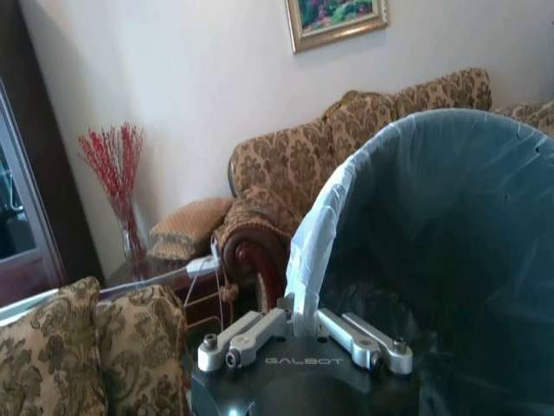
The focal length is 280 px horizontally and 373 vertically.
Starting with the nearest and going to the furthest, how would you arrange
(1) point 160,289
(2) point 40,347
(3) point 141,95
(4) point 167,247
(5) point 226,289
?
(2) point 40,347, (1) point 160,289, (5) point 226,289, (4) point 167,247, (3) point 141,95

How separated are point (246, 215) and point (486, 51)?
2.424 meters

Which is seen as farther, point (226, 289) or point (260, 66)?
point (260, 66)

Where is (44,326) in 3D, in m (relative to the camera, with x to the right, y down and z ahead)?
(-0.654, 0.241, 0.769)

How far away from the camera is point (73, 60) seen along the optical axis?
2019 millimetres

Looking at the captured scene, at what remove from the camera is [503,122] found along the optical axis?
0.240m

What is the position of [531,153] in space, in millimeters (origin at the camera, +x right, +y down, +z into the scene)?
(211, -35, 237)

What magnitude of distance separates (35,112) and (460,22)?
326.9 centimetres

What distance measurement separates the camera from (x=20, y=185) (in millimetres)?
1686

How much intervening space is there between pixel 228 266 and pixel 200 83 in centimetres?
123.4

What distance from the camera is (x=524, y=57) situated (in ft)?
8.163

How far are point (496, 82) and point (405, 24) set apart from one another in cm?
93.5

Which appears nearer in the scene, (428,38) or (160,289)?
(160,289)

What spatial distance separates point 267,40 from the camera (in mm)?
2186

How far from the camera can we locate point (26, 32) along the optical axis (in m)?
1.922

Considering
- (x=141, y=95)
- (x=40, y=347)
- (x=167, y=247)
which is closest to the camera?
(x=40, y=347)

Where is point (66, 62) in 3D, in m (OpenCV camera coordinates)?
(-1.553, -0.793, 2.015)

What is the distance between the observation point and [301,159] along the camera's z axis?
2.007 meters

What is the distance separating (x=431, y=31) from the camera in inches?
93.02

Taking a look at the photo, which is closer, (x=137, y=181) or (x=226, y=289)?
(x=226, y=289)

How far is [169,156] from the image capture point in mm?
2180

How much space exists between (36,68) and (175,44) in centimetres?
93.6

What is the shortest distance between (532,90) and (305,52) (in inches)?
82.60
